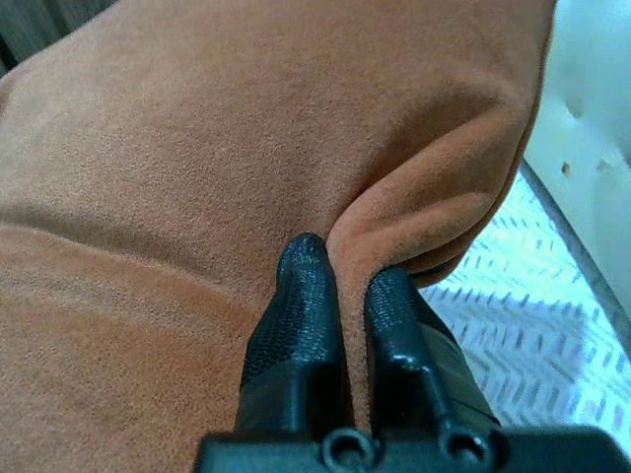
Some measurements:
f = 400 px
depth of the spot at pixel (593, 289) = 431 mm
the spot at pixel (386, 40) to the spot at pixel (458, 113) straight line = 31 mm
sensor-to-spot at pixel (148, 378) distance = 86 mm
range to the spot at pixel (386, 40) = 119 mm
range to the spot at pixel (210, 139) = 113 mm
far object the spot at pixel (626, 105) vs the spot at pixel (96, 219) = the spot at pixel (626, 105)
